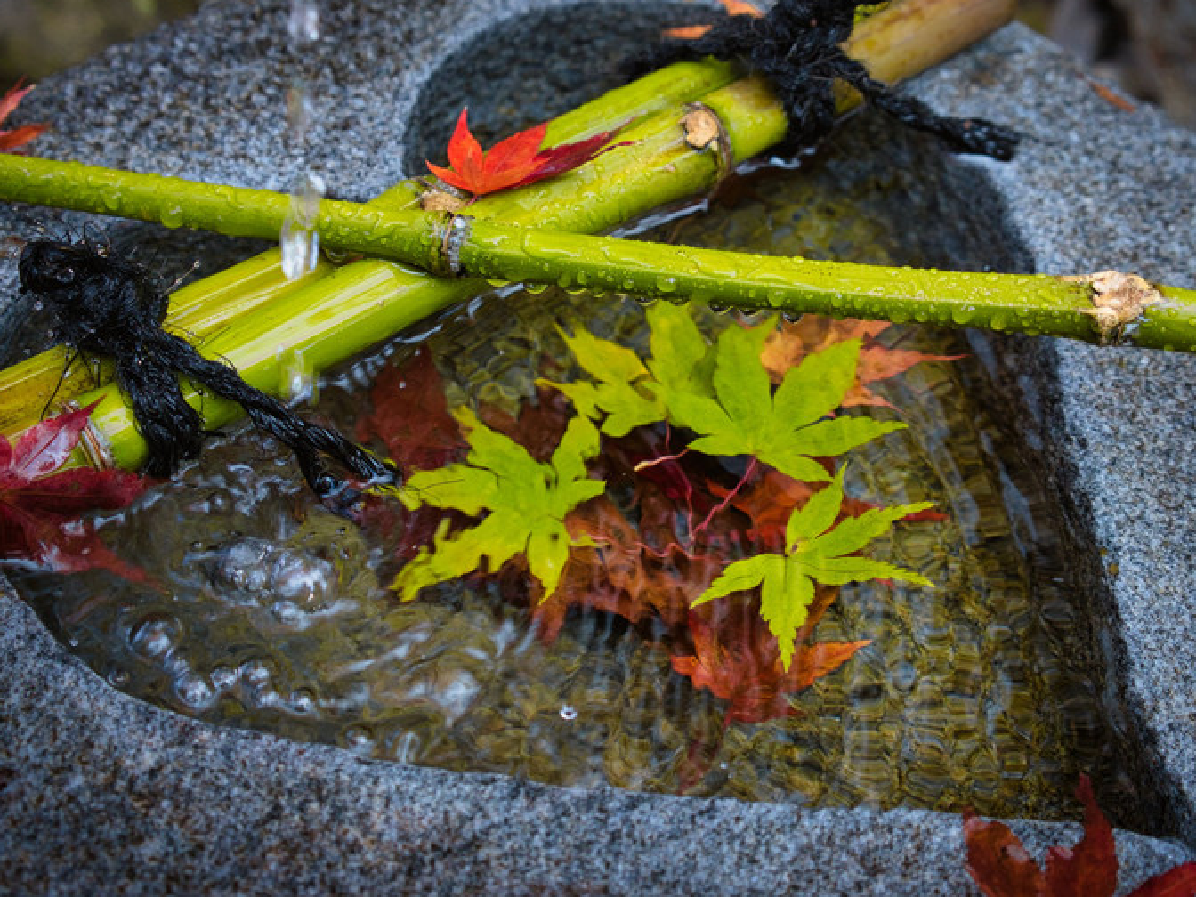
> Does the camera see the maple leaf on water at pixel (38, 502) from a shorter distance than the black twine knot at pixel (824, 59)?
yes
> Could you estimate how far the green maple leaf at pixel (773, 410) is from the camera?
33.3cm
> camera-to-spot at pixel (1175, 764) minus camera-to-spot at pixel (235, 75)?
-11.3cm
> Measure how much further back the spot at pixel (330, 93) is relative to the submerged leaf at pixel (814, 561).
9.1cm
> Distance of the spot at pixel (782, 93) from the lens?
38.7cm
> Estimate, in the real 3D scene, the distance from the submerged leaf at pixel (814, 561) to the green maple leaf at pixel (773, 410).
4.2cm
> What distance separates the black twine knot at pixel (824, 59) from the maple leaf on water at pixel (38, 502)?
24.9cm
